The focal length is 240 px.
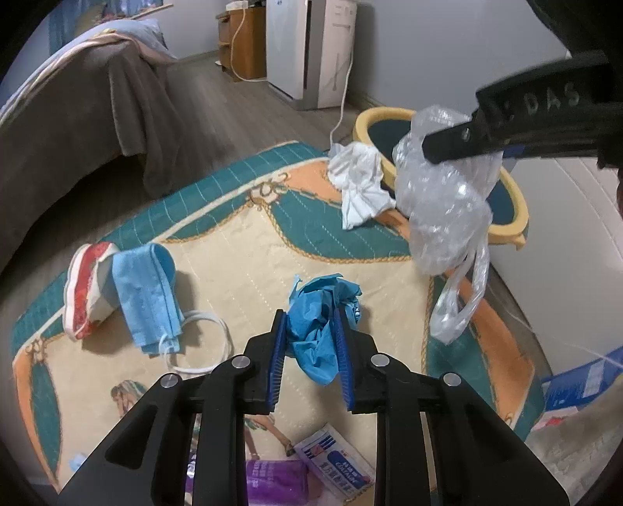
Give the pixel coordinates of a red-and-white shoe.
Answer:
(84, 288)

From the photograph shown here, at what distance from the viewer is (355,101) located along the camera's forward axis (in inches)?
34.65

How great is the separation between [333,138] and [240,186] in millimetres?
620

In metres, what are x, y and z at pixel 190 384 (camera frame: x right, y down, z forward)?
(-0.042, 0.044, 0.066)

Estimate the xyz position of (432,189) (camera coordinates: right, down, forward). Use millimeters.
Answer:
(64, -36, 112)

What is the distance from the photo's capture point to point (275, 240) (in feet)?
0.65

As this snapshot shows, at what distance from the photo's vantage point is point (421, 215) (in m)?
0.12

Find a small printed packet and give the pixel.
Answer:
(339, 463)

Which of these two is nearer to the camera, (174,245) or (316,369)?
(316,369)

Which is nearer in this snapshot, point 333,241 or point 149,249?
point 149,249

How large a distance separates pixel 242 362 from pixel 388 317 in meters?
0.12

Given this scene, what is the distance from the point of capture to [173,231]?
0.19m

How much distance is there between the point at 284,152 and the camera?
25.5 centimetres

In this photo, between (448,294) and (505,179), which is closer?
(448,294)

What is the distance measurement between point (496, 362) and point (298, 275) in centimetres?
18.3

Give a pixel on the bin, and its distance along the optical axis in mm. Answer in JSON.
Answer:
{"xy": [514, 202], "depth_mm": 235}

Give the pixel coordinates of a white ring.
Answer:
[199,343]

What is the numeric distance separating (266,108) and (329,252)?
3.073 feet

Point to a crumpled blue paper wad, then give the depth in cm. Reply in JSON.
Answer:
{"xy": [321, 325], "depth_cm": 11.4}

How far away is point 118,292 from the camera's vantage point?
13.3cm

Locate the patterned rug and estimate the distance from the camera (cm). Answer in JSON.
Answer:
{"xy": [241, 253], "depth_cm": 19.1}

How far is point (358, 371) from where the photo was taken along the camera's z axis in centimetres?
7.3

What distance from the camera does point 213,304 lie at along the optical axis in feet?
0.56
